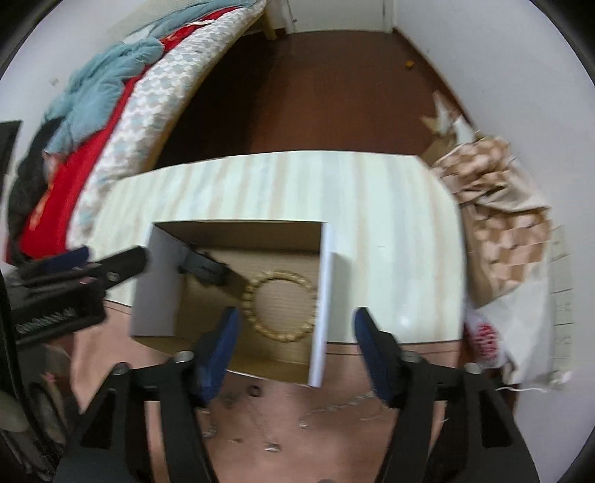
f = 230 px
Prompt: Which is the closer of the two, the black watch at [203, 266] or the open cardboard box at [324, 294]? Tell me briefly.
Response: Closer: the open cardboard box

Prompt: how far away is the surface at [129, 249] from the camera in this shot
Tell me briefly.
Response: Its depth is about 0.119 m.

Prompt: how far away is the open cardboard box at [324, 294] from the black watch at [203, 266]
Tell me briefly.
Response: Close to 0.108 m.

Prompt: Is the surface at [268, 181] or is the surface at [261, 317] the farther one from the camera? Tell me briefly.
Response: The surface at [268, 181] is deeper.

